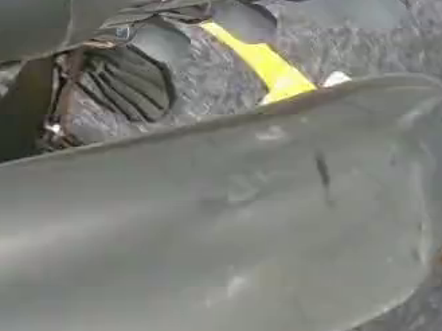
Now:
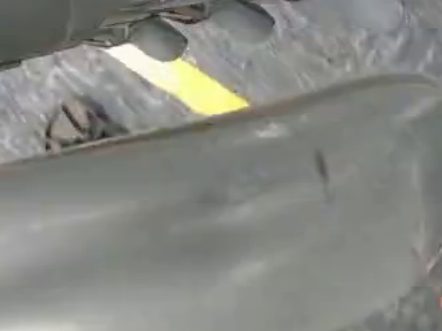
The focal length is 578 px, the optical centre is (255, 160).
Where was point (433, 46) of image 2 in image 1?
out of view
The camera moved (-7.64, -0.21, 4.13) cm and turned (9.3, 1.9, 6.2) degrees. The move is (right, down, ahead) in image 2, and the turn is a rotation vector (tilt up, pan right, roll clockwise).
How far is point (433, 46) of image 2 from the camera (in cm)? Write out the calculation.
Match in image 1: out of view, so can't triangulate
Estimated depth ~ 61.3 cm
